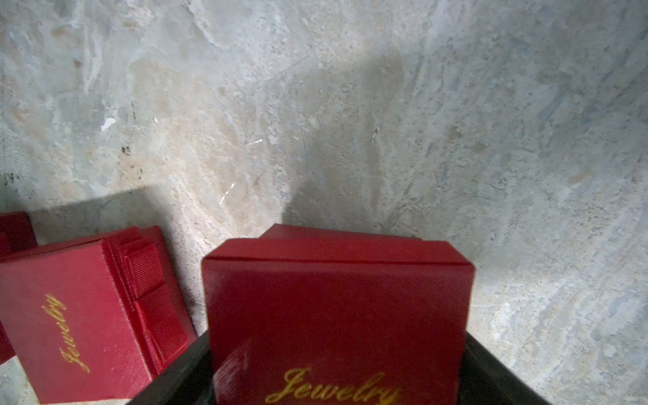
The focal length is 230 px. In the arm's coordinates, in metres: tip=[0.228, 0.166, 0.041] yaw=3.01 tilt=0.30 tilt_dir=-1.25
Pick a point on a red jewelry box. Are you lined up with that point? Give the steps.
Red jewelry box: at (95, 318)
Where the gripper would land: (339, 281)
Offset right in the image ≈ -0.121 m
Offset up in the image ≈ -0.010 m
Image right, in the arm's axes = (cos(yaw), sin(yaw)) = (cos(3.01), sin(3.01)) = (-0.991, 0.131)
Image up, in the arm's axes = (-sin(yaw), cos(yaw)) = (-0.131, -0.991)
Move = offset right * image right + offset up * image up = -0.121 * (-0.991, 0.131) + (-0.010) * (-0.131, -0.991) = (0.121, -0.006) m
Target = tip + move = (0.228, 0.166) + (0.121, -0.006) = (0.349, 0.160) m
Length of the move = sqrt(0.121^2 + (-0.006)^2) = 0.121 m
Lined up (within 0.02 m)? 0.121 >= 0.02, so no
